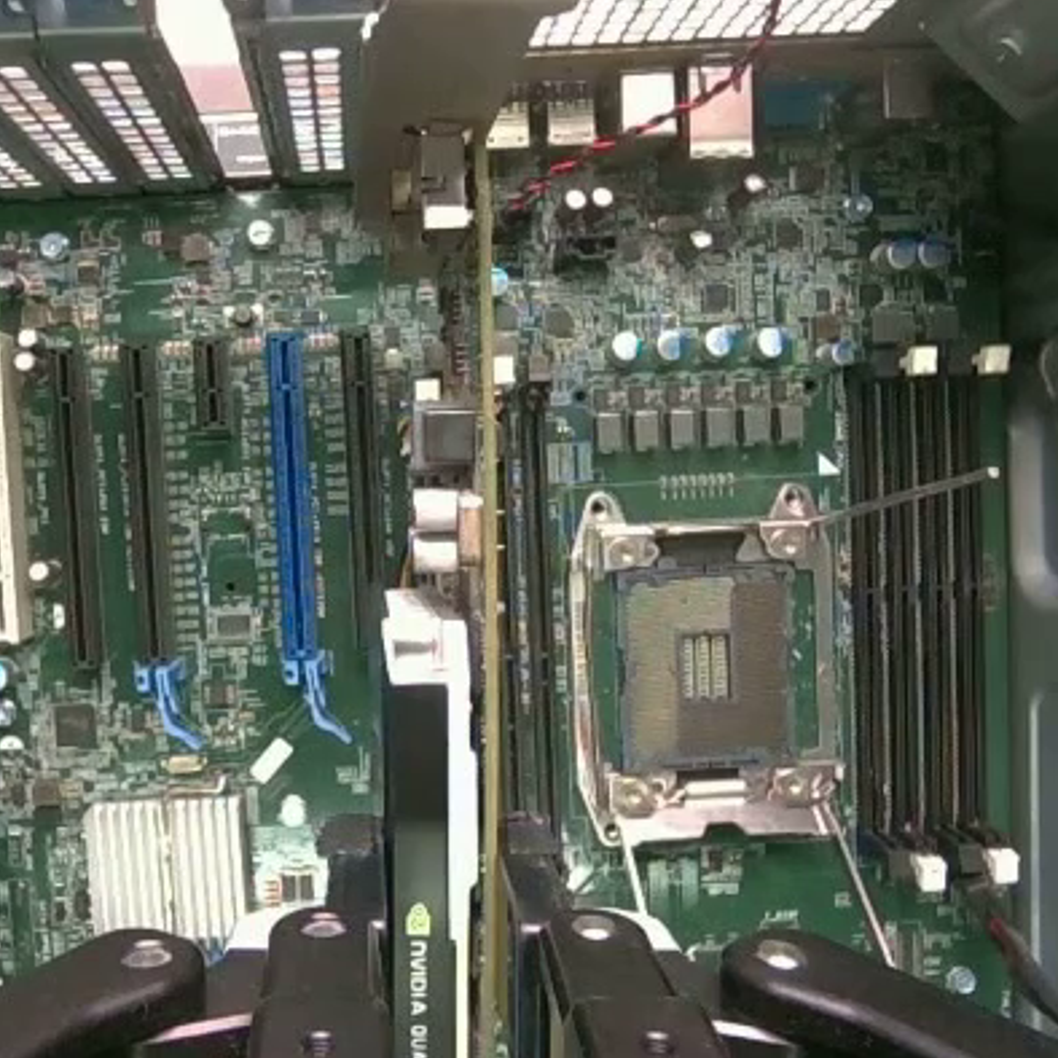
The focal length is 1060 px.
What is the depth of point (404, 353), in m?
0.301
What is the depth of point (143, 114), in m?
0.235
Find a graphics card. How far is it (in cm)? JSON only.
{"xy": [428, 729], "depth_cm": 13.0}
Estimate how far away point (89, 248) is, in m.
0.299
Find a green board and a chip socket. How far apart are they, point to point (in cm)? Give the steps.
Green board: pixel (191, 648), depth ≈ 30.4 cm
Chip socket: pixel (702, 659), depth ≈ 30.6 cm
Difference across the image ≈ 14.7 cm
Depth difference = 30.6 − 30.4 = 0.2 cm
Distance = √(difference across the image² + depth difference²) = √(14.7² + 0.2²) = 14.7 cm
